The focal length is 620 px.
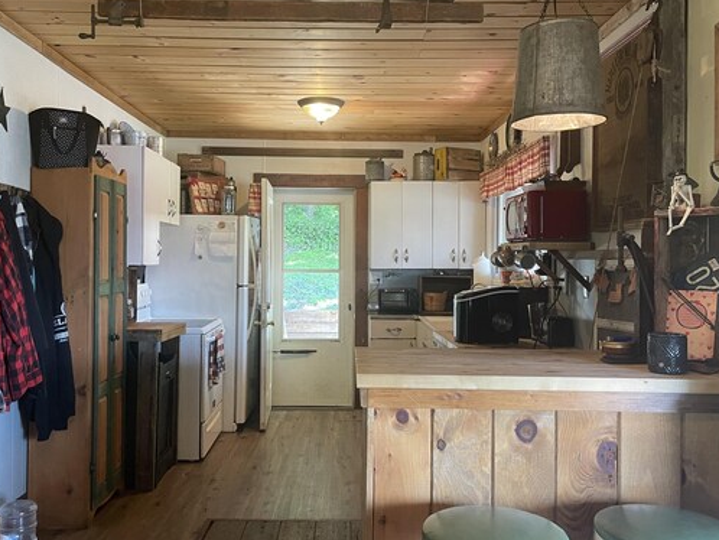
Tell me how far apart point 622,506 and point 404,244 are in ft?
12.3

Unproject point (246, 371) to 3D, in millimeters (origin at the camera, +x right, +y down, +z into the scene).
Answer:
(-851, 762, 4656)

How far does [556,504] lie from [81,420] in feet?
7.49

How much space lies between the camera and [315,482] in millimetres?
3649

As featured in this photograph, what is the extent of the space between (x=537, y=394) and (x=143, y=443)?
257cm

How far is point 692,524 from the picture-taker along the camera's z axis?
4.29ft

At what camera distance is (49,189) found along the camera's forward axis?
2952mm

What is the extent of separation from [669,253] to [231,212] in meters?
3.64

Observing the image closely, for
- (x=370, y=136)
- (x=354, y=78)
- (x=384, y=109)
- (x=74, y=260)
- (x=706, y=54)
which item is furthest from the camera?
(x=370, y=136)

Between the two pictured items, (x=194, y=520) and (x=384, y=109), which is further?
(x=384, y=109)

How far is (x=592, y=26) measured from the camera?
162cm

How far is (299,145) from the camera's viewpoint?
5.31 metres

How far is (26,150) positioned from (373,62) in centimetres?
180

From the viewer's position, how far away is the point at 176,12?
7.24 ft

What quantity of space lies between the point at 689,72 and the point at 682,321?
913 mm

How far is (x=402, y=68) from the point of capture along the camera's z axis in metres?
3.44

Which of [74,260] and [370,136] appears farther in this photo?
[370,136]

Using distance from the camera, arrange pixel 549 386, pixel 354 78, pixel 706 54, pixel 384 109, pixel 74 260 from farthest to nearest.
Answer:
pixel 384 109 > pixel 354 78 > pixel 74 260 > pixel 706 54 > pixel 549 386

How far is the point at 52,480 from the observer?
2.94 metres

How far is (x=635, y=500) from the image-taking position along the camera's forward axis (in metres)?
1.58

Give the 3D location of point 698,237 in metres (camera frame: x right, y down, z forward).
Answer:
(0.93, -0.09, 1.75)

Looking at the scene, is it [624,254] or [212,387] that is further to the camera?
[212,387]

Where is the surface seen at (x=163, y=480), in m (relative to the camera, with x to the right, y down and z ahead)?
(-1.14, 1.23, 3.62)
